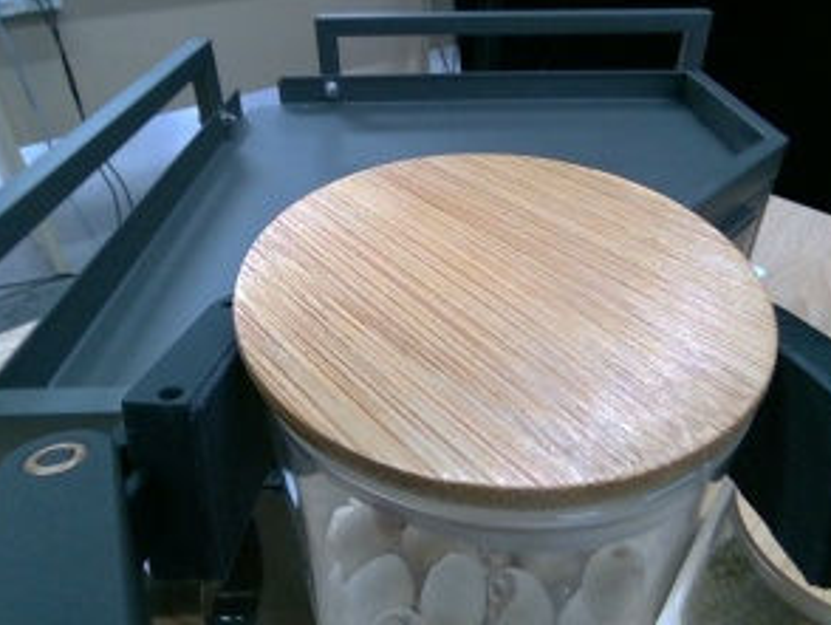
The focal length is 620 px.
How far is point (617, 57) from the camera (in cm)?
135.3
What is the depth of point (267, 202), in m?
0.287
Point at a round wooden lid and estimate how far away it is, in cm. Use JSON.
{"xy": [504, 320], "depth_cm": 6.8}
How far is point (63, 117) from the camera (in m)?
1.323
